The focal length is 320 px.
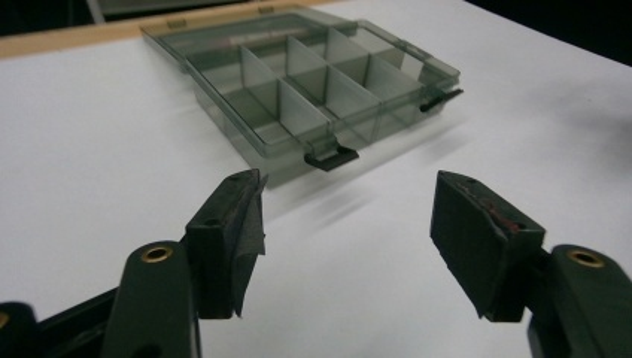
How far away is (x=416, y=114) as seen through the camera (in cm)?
27.6

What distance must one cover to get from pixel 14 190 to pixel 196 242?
0.213 meters

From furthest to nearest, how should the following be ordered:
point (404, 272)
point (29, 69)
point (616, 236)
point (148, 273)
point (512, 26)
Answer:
point (512, 26)
point (29, 69)
point (616, 236)
point (404, 272)
point (148, 273)

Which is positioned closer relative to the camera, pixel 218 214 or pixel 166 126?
pixel 218 214

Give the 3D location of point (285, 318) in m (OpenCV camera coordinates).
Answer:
(-0.016, 0.072, 0.167)

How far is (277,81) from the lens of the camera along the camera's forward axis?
0.249 meters

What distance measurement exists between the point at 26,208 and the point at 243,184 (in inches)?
7.50

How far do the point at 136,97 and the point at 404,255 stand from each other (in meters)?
0.256

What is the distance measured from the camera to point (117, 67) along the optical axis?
31.1cm

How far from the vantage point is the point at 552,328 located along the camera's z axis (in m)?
0.061

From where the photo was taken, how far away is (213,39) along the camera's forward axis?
14.26 inches

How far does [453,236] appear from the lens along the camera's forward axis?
87 millimetres

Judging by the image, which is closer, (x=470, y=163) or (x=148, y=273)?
(x=148, y=273)

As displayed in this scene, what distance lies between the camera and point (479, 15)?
52.6cm

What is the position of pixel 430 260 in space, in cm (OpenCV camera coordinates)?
(7.0, 5.0, 19.9)

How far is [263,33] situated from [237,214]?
367 millimetres

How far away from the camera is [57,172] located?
21.7cm
